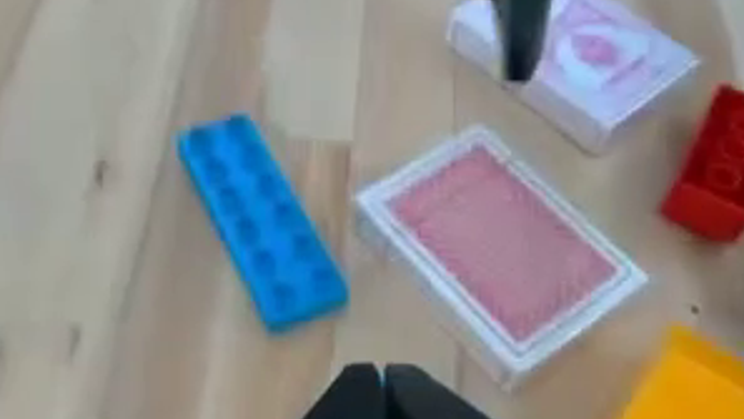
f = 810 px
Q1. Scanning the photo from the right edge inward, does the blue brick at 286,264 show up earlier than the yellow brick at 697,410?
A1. no

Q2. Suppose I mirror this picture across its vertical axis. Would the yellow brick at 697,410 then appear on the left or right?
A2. left

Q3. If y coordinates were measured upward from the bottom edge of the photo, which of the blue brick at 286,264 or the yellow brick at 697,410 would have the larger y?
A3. the blue brick

